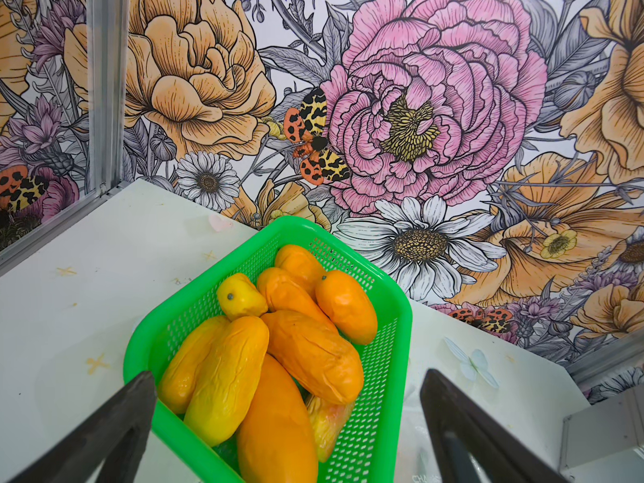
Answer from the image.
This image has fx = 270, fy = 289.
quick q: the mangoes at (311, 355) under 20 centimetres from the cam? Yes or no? No.
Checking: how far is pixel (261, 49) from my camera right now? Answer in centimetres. Roughly 39 centimetres.
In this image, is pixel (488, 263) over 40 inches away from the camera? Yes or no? No.
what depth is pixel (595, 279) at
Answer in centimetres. Roughly 63 centimetres.
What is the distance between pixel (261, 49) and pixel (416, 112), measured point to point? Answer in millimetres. Roughly 256 millimetres.
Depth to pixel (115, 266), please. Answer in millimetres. Roughly 357 millimetres.
